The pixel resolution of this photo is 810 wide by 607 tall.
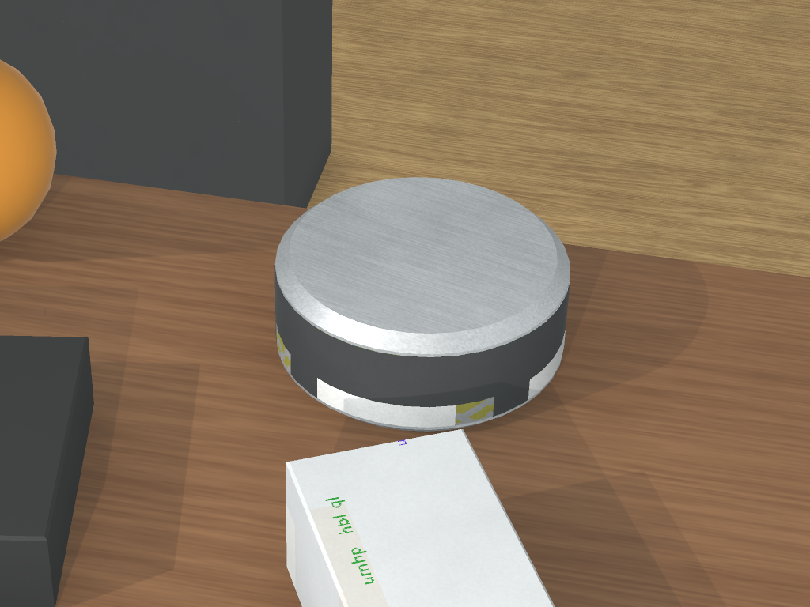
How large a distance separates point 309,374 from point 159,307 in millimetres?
66

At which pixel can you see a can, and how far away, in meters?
(421, 303), 0.563 meters

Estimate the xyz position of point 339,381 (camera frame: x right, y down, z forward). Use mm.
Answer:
(-18, 22, 566)

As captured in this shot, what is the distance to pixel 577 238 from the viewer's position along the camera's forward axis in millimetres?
1962

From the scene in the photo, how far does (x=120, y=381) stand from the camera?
587 mm

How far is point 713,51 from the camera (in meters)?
2.257

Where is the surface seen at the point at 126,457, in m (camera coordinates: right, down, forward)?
(-0.077, 0.042, 0.561)

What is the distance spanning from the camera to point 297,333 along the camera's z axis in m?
0.571

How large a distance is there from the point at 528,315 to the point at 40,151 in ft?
0.530

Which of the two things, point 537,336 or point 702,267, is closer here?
point 537,336

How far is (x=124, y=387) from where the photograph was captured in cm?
58.5

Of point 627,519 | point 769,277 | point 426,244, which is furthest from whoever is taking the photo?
point 769,277

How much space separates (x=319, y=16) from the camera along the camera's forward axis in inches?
75.33

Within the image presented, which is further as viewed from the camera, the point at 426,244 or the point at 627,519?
the point at 426,244

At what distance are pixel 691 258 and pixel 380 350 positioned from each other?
1417mm

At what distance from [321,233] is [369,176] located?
4.768ft

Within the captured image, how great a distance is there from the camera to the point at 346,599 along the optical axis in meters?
0.467

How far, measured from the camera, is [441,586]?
47.2 cm
